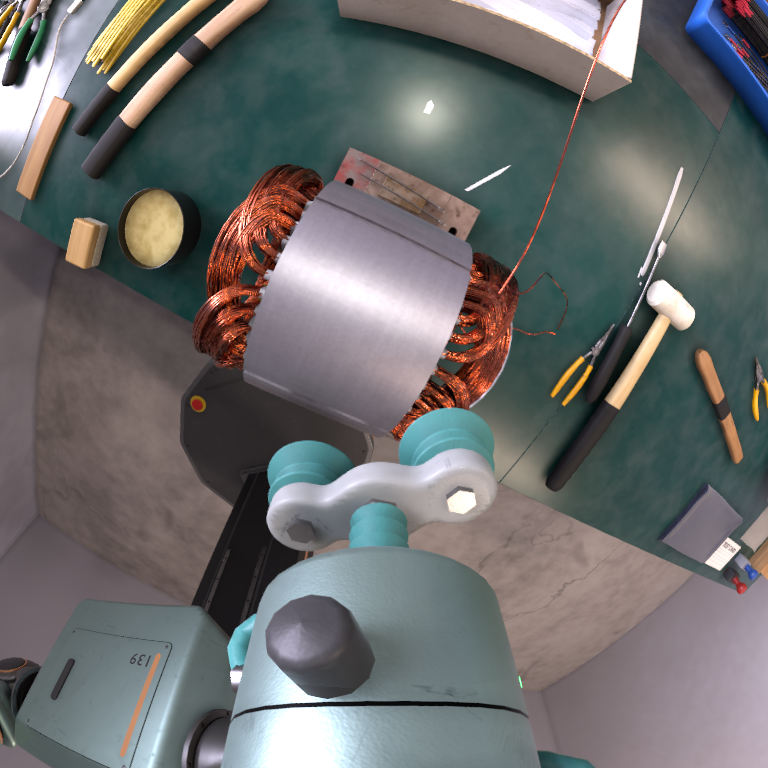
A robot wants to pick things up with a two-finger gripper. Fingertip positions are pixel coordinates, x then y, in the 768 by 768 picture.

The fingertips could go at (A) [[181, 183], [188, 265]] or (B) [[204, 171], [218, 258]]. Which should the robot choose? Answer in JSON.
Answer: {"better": "A", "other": "slips"}

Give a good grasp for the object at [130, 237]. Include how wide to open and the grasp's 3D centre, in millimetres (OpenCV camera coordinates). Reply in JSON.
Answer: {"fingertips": [[164, 270], [167, 184]], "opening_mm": 90, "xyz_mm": [-223, -159, 330]}

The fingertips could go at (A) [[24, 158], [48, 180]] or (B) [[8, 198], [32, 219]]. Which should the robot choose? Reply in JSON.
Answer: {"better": "A", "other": "misses"}

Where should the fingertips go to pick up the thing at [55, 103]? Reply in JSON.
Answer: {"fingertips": [[28, 149], [53, 165]]}

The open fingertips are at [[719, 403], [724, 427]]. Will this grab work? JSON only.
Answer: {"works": false, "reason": "too_narrow"}

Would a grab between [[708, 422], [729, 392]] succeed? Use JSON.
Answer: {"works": true}

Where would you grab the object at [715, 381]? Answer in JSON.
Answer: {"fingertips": [[710, 422], [729, 399]]}

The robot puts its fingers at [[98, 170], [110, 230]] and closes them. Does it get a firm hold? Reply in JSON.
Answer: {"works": false, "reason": "slips"}

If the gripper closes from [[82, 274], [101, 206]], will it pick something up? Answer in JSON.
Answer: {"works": true}

